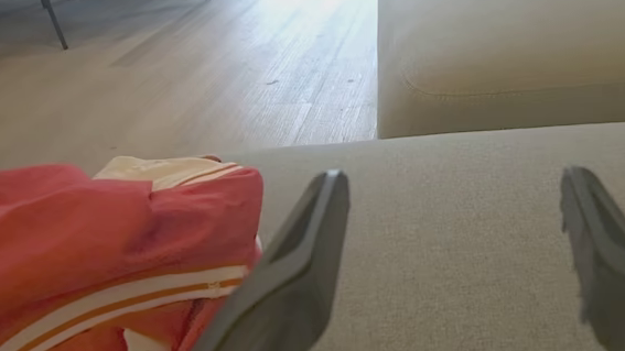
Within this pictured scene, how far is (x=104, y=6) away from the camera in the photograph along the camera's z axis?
2364mm

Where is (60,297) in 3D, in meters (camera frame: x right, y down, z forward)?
(-0.112, 0.054, 0.289)

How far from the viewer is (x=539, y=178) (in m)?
0.391

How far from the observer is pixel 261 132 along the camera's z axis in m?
1.278

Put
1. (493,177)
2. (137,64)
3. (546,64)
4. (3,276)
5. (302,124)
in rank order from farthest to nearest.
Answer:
(137,64), (302,124), (546,64), (493,177), (3,276)

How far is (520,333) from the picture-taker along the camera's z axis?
28.5 cm

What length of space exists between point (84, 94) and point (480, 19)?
1.186 metres

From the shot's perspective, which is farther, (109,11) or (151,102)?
(109,11)

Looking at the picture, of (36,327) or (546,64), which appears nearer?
(36,327)

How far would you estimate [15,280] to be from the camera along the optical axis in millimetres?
283

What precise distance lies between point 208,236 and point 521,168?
0.240 m

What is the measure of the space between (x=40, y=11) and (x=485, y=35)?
7.228 ft

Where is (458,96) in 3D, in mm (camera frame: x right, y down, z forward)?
(181, -99, 666)

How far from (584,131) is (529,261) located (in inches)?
7.12

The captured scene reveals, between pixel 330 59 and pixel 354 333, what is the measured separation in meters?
1.324

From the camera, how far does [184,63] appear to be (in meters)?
1.690

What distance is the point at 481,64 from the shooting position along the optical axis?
67.3cm

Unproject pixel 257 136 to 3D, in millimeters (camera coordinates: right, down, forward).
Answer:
(-118, -89, 1260)

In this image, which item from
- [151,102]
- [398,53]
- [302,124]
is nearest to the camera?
[398,53]

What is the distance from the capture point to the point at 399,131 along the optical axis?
71.3 cm

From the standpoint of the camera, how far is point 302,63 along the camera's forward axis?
1.569 meters

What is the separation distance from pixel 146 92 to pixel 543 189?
4.378 ft

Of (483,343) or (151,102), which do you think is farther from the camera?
(151,102)
